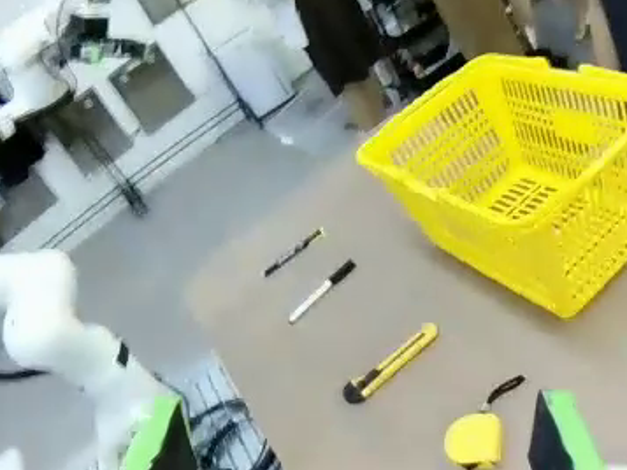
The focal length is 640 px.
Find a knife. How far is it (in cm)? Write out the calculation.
Position in the image: (390, 363)
Edge pixels: (344, 400), (436, 332)
Span in the image = sqrt((436 - 344)^2 + (400 - 332)^2) = 114 px
True span: about 14.3 cm
Distance from the camera = focal length * true span / span in the image = 640 * 14.3 / 114 = 80.3 cm
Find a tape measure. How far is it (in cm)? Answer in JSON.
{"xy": [475, 439], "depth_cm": 61.6}
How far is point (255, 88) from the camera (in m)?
4.237
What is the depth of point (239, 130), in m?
4.510
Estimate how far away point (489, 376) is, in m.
0.701
